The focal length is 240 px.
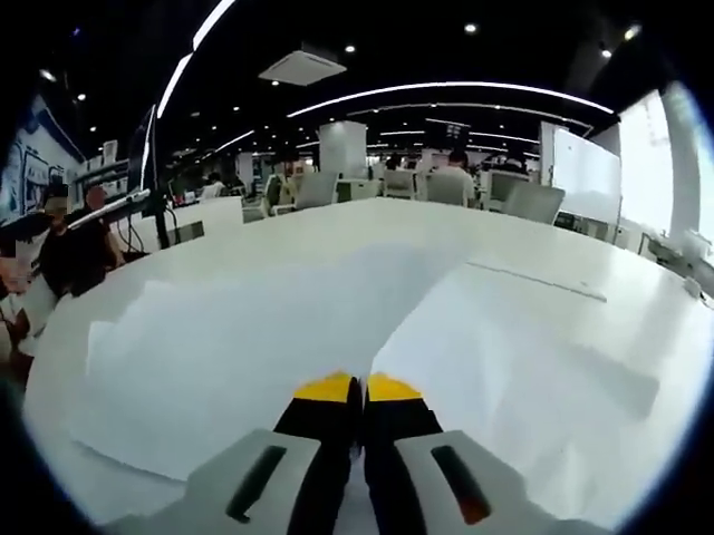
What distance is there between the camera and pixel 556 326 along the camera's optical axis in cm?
14.7

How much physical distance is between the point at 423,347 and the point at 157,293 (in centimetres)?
27.8

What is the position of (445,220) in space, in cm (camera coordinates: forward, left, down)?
(54.7, -22.0, -12.6)

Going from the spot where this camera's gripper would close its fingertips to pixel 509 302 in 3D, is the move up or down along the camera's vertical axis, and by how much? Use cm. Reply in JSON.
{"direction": "up", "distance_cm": 2.5}

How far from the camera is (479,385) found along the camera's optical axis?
0.108m

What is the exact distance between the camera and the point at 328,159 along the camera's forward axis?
602.5cm

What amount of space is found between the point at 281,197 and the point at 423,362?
8.364ft

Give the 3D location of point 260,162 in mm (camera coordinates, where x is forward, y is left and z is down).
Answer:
(4801, 2301, -2574)

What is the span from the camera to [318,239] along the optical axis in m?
0.392

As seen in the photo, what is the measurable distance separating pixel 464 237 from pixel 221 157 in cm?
611.4

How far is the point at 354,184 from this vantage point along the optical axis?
11.344 feet

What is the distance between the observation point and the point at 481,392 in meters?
0.102

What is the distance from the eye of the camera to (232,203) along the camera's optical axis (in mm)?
1717

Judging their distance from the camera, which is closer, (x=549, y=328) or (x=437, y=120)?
(x=549, y=328)

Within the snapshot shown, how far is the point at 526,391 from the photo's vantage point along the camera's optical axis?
0.097 meters

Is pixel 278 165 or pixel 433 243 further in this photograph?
pixel 278 165

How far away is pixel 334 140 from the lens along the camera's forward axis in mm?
5788

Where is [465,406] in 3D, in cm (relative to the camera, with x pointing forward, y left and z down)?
(9.6, -5.5, 6.9)

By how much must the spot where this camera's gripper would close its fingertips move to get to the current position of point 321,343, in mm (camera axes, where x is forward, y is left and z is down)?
(23, 35, -6)

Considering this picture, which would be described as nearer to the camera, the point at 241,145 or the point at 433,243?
the point at 433,243

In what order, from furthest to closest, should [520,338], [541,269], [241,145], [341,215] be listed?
[241,145] > [341,215] > [541,269] > [520,338]

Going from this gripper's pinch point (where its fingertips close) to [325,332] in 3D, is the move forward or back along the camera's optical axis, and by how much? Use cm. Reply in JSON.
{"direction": "forward", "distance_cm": 3.4}

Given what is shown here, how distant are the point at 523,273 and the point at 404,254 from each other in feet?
0.549

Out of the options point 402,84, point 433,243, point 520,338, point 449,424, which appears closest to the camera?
point 449,424

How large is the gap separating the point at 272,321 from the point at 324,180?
2255mm

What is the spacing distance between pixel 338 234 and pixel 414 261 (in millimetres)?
171

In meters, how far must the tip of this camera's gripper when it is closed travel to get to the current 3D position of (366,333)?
0.035
